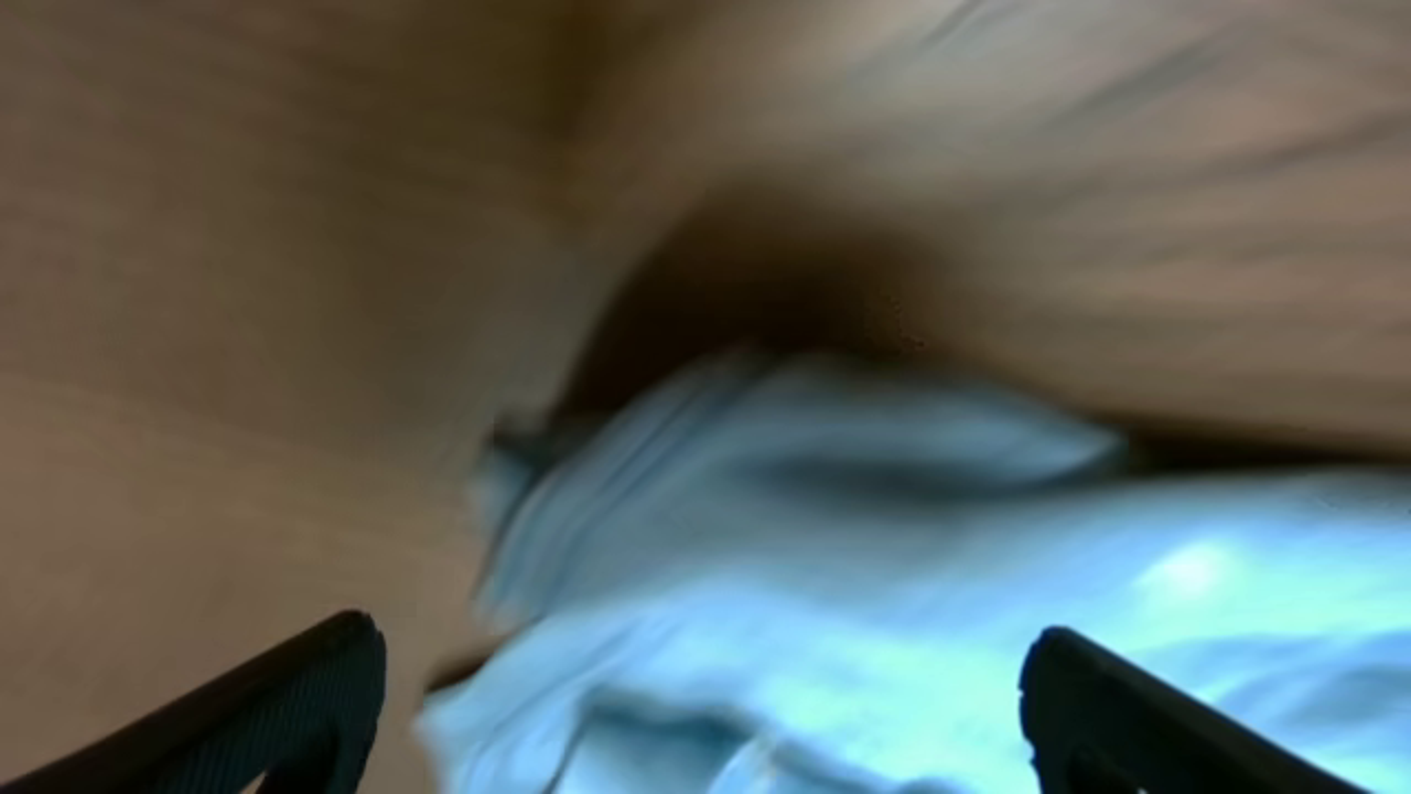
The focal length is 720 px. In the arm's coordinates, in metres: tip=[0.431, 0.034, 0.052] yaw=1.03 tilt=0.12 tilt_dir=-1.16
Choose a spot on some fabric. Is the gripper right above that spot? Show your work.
Fabric: pixel (796, 554)
Where the gripper would land: (724, 417)
Offset right in the picture ~ 0.017 m
Offset up in the picture ~ -0.036 m
Picture right, in the arm's axes = (cos(yaw), sin(yaw)) = (cos(1.03), sin(1.03)) = (0.515, 0.857)
Picture up, in the arm's axes = (-sin(yaw), cos(yaw)) = (-0.857, 0.515)
Move = offset right * picture right + offset up * picture up = 0.017 * (0.515, 0.857) + (-0.036) * (-0.857, 0.515) = (0.040, -0.004) m
New position = tip + move = (0.431, 0.034) + (0.040, -0.004) = (0.471, 0.030) m
Distance to move = sqrt(0.040**2 + (-0.004)**2) = 0.040 m
Lined up (within 0.02 m)? 0.040 >= 0.02, so no
